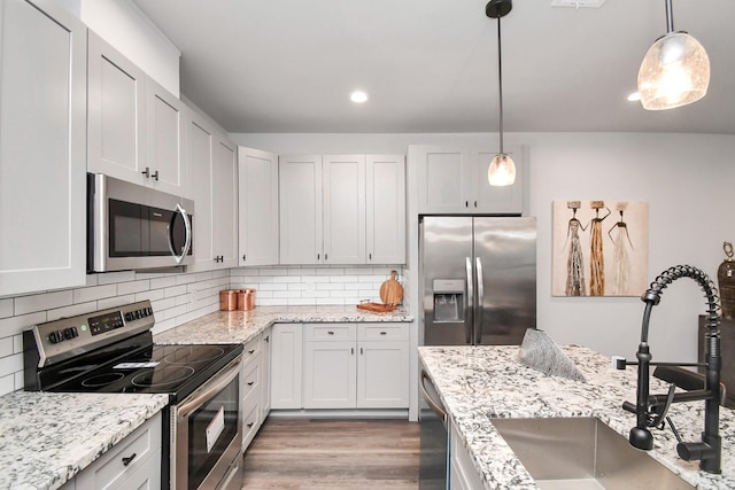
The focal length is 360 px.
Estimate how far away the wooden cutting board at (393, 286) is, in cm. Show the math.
Edge pixels: (394, 269), (394, 306)
Physical span ≈ 35.3 cm
Apparent span = 306 − 269 = 37 px
Depth = focal length × physical span / apparent span = 360 × 35.3 / 37 = 343.5 cm
